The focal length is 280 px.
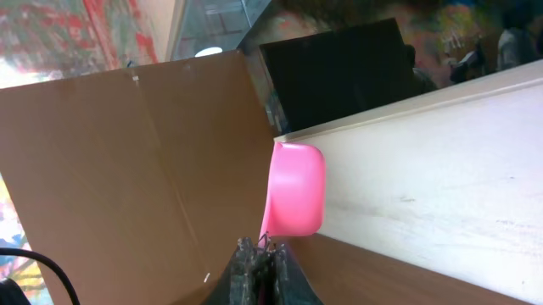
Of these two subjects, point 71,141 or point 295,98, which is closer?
point 71,141

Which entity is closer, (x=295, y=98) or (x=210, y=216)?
(x=210, y=216)

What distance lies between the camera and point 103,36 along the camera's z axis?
212.9cm

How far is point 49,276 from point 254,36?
1045 millimetres

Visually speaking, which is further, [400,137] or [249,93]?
[249,93]

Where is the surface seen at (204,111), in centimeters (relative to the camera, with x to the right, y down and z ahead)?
(-22.4, -14.2, 95.9)

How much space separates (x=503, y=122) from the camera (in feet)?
1.362

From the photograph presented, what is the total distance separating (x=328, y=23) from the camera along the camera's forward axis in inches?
90.28

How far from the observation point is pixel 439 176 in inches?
21.08

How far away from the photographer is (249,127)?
1.017m

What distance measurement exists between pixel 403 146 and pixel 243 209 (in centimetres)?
58.6

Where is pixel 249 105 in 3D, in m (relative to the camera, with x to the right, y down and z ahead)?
(-0.075, -0.174, 1.028)

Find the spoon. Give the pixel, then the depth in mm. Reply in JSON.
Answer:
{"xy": [295, 191], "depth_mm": 111}

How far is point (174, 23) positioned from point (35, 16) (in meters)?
1.096

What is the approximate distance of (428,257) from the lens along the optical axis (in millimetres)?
622

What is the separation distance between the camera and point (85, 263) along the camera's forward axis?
77.1 cm

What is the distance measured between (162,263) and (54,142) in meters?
0.470

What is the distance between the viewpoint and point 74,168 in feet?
2.563
